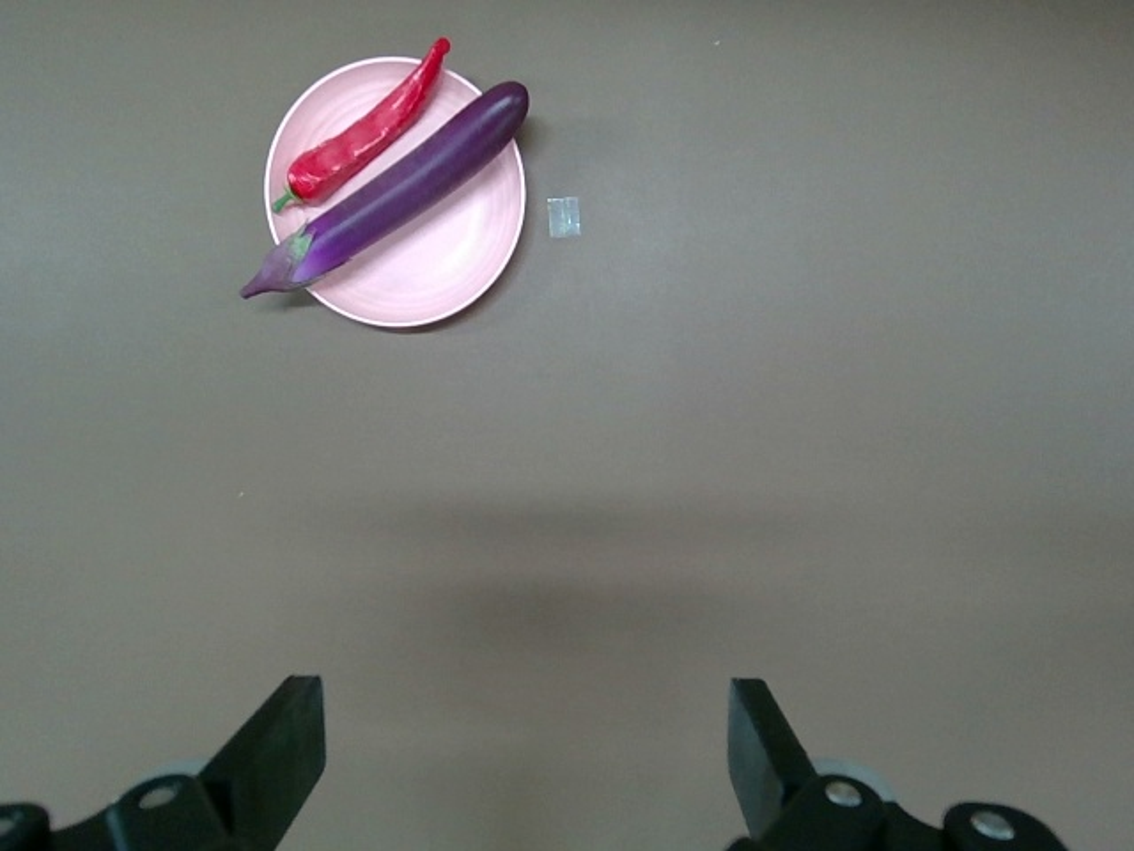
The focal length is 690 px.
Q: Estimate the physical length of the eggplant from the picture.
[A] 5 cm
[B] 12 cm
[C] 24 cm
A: C
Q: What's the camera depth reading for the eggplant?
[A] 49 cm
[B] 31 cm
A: A
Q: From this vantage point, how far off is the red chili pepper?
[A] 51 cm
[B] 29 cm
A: A
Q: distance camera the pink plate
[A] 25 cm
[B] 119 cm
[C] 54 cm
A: C
